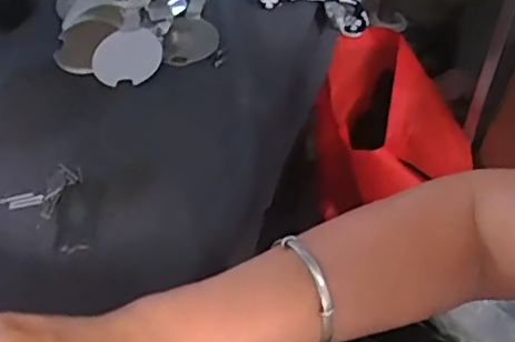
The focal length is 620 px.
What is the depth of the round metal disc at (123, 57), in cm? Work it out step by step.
Edge pixels: (92, 57), (162, 57)
True size ~ 5.7 cm
Apparent size = 162 - 92 = 70 px
Depth = focal length * true size / apparent size = 620 * 5.7 / 70 = 50.5 cm
